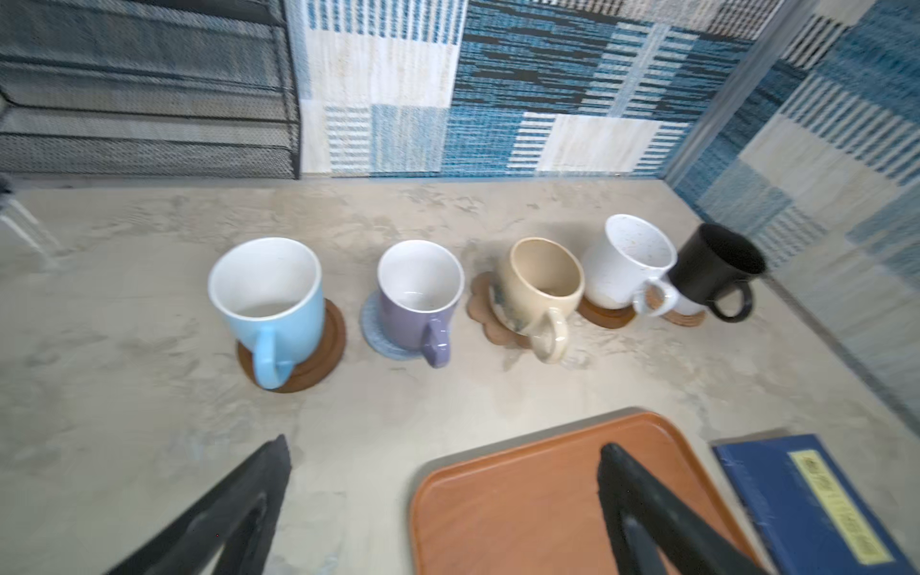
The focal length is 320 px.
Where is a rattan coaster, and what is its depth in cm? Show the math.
Location: (480, 312)
Edge pixels: (472, 281), (509, 344)
Apparent span = √((509 − 472)² + (344 − 281)²) = 73 px
Real span ≈ 9.6 cm
Depth = focal length × real span ÷ apparent span = 320 × 9.6 ÷ 73 = 42.1 cm
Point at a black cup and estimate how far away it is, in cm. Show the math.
Location: (707, 280)
Edge pixels: (701, 304), (743, 236)
Apparent span = √((743 − 701)² + (304 − 236)²) = 80 px
Real span ≈ 10.8 cm
Depth = focal length × real span ÷ apparent span = 320 × 10.8 ÷ 80 = 43.2 cm
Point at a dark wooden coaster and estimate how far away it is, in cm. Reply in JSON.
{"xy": [308, 374], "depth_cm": 32.5}
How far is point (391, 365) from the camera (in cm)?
35.7
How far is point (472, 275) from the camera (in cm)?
45.9
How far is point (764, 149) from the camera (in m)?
0.60
